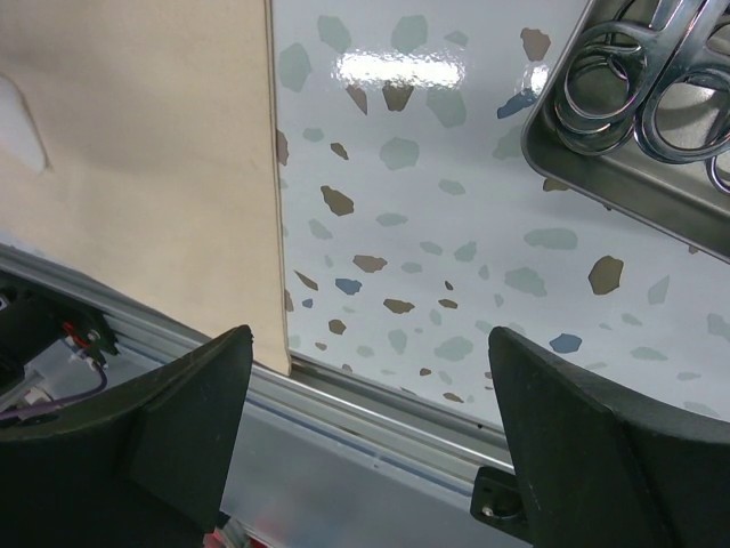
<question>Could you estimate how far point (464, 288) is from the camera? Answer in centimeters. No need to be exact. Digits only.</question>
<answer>23</answer>
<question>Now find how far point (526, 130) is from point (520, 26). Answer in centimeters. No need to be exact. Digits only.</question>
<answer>4</answer>
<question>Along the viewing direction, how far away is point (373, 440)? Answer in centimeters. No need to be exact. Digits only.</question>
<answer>37</answer>
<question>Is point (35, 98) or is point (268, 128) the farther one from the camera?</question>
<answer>point (35, 98)</answer>
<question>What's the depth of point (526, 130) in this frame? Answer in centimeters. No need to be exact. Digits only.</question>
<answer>14</answer>
